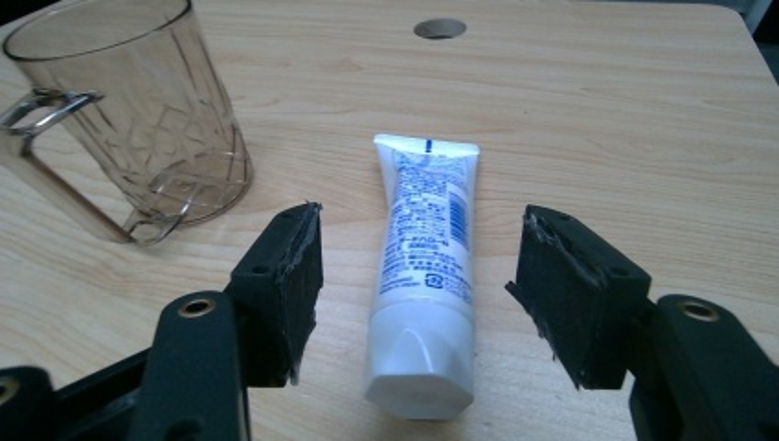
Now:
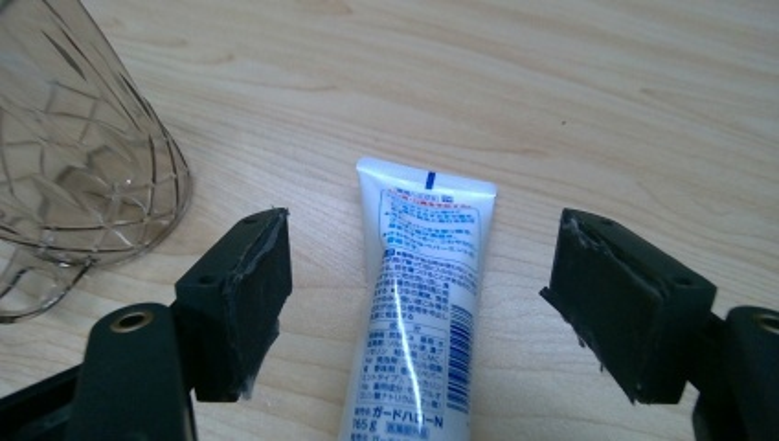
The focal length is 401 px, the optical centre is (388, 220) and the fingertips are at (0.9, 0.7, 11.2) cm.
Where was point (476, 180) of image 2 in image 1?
[463, 143]
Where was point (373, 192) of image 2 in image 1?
[387, 154]
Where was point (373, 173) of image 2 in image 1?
[386, 143]
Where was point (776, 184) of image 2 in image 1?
[692, 130]
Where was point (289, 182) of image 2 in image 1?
[324, 164]
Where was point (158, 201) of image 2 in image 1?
[231, 183]
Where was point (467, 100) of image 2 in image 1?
[452, 107]
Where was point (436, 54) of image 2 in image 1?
[426, 84]
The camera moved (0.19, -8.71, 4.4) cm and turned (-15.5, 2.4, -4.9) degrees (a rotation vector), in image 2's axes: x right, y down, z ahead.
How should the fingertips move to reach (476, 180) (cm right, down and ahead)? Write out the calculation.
In image 1: (463, 143)
Lens distortion: small
With the camera's turn undone = (463, 143) rotated by (15.5, -2.4, 4.9) degrees = (464, 29)
Disparity in y = 29 − 180 = -151 px
Pixels from centre = 29 − 220 = -191 px
Depth = (focal length × move down − pixels from centre × move ahead) ÷ disparity = (401 × (-8.71) − (-191) × 4.4) ÷ (-151) = (-3492.71 − (-840.4)) ÷ (-151) = -2652.31 ÷ (-151) = 17.6 cm
Right of the camera = (x − centre x) × depth ÷ focal length = (476 − 388) × 17.6 ÷ 401 = 3.9 cm
Down from the camera = (y − centre y) × depth ÷ focal length = (180 − 220) × 17.6 ÷ 401 = -1.8 cm
Offset = (right, down, depth) − fingertips = (3.9, -1.8, 17.6) − (0.9, 0.7, 11.2) = (3.0, -2.5, 6.4) cm
Would the fingertips close on that exact spot? no
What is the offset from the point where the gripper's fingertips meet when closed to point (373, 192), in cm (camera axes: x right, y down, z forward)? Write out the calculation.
In image 1: (387, 154)
Lens distortion: small
With the camera's turn undone = (387, 154) rotated by (15.5, -2.4, 4.9) degrees = (380, 34)
Disparity in y = 34 − 192 = -158 px
Pixels from centre = 34 − 220 = -186 px
Depth = (focal length × move down − pixels from centre × move ahead) ÷ disparity = (401 × (-8.71) − (-186) × 4.4) ÷ (-158) = (-3492.71 − (-818.4)) ÷ (-158) = -2674.31 ÷ (-158) = 16.9 cm
Right of the camera = (x − centre x) × depth ÷ focal length = (373 − 388) × 16.9 ÷ 401 = -0.6 cm
Down from the camera = (y − centre y) × depth ÷ focal length = (192 − 220) × 16.9 ÷ 401 = -1.2 cm
Offset = (right, down, depth) − fingertips = (-0.6, -1.2, 16.9) − (0.9, 0.7, 11.2) = (-1.5, -1.9, 5.7) cm
Would the fingertips close on that exact spot? no
